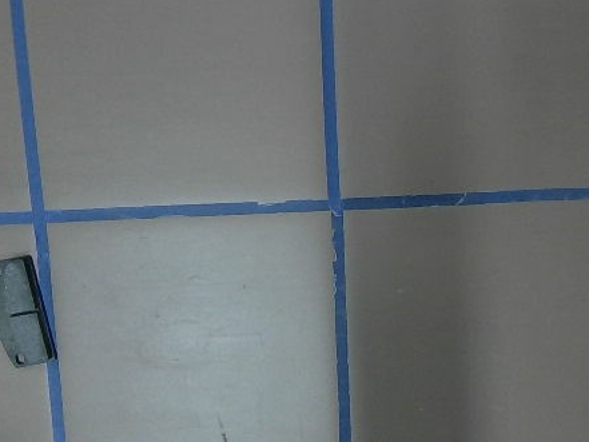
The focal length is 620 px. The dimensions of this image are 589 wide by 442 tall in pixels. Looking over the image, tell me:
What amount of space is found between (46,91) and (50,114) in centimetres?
1.8

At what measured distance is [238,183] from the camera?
1.665 ft

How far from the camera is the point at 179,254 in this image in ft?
1.682

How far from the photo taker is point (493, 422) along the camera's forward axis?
517mm

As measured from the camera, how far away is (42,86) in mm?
506

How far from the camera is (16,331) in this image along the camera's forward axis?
1.686 ft

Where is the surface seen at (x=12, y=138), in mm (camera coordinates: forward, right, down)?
(509, -223, -65)

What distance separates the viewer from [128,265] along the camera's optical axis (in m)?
0.514

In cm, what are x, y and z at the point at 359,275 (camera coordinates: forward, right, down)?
(51.0, 5.4, 4.6)

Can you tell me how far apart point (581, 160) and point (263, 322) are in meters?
0.295

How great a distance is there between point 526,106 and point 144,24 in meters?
0.311

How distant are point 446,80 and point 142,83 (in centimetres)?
24.2

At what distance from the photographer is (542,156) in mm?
500

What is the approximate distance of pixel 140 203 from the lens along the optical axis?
0.511 meters

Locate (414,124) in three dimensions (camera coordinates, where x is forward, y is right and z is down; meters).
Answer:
(0.501, 0.097, -0.078)

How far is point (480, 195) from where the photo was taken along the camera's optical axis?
50.4 cm

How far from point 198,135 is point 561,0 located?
1.015 ft

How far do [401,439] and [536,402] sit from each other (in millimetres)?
121
